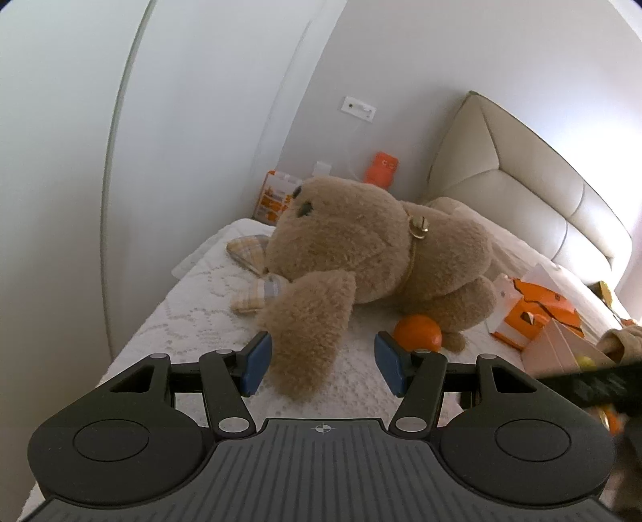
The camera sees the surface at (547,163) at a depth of 119.7 centimeters.
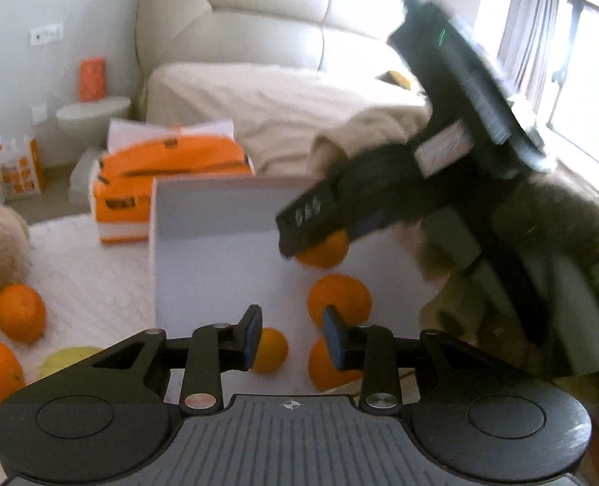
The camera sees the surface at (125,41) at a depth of 98.9 centimeters.
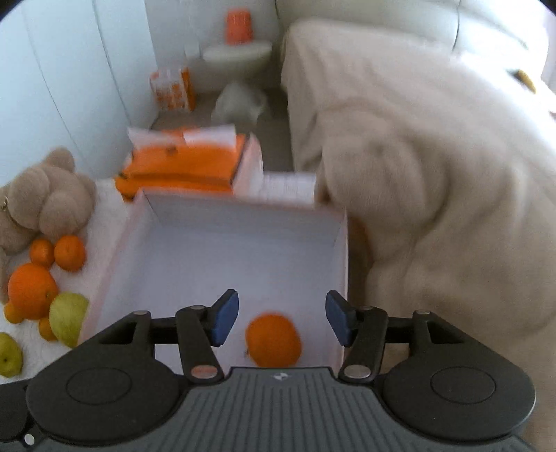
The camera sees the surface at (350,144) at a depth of 18.8 centimeters.
